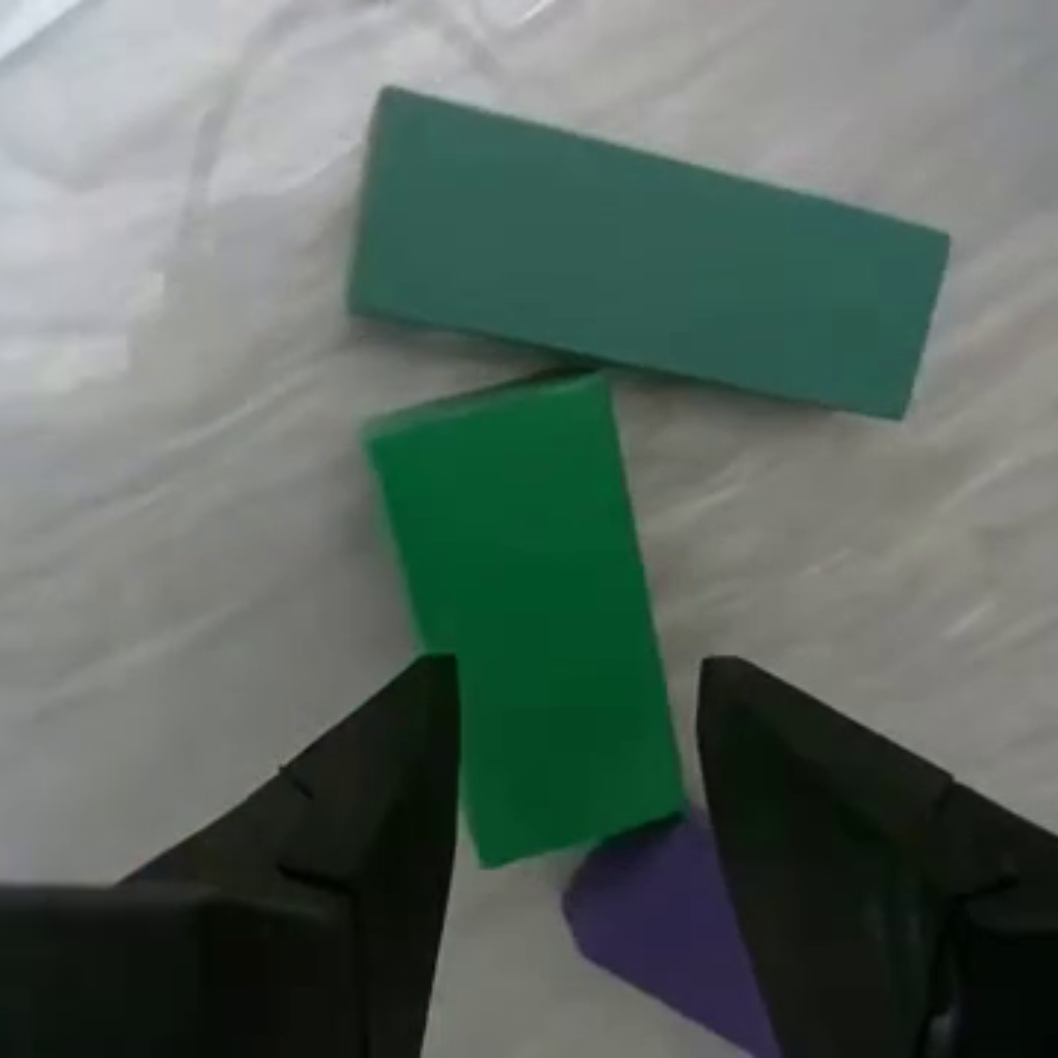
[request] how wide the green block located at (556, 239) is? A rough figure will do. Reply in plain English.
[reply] In reality, the green block located at (556, 239) is 25 mm wide.
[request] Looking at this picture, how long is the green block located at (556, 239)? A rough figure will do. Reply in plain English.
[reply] The maximum extent of the green block located at (556, 239) is roughly 75 mm.
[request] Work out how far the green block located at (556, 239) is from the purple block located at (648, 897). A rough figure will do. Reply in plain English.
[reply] The actual distance between the green block located at (556, 239) and the purple block located at (648, 897) is close to 91 mm.
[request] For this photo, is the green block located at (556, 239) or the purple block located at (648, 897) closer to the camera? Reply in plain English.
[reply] Depth-wise, of the green block located at (556, 239) and the purple block located at (648, 897), the nearer is the green block.
